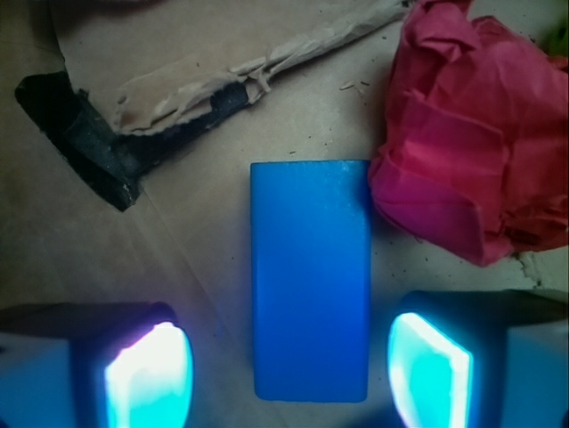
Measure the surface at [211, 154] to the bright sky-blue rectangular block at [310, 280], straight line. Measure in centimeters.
~4.9 centimeters
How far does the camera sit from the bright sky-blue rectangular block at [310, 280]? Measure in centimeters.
~7.5 centimeters
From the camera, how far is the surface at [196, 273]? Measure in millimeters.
~93 millimeters
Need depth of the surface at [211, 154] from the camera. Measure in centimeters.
~9.2 centimeters
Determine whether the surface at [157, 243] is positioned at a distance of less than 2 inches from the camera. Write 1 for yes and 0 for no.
0
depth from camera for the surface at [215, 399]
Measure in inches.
~3.6 inches
